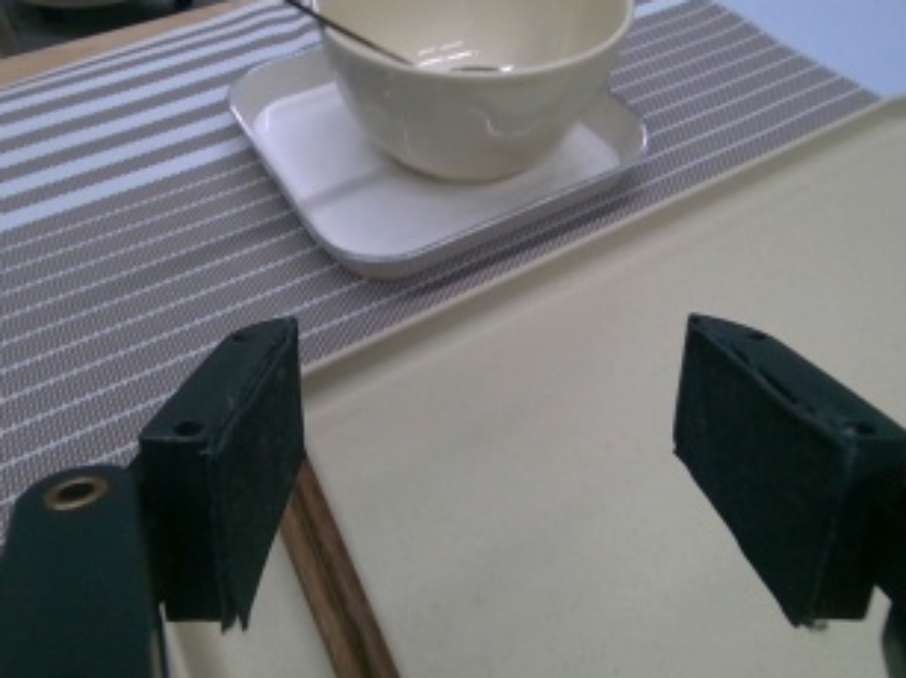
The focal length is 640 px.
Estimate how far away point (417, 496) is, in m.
0.186
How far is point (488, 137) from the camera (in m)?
0.229
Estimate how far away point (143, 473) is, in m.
0.069
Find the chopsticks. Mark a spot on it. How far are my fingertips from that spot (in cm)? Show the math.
Where the fingertips would meet: pixel (480, 366), depth: about 11.4 cm
Chopsticks: pixel (337, 596), depth: about 16.7 cm
Forward = object depth - fingertip depth = 16.7 - 11.4 = 5.3 cm
Right of the fingertips: about -3.3 cm
Down from the fingertips: about 6.4 cm
Straight-line distance = sqrt(forward^2 + right^2 + down^2) = sqrt(5.3^2 + (-3.3)^2 + 6.4^2) = 8.9 cm
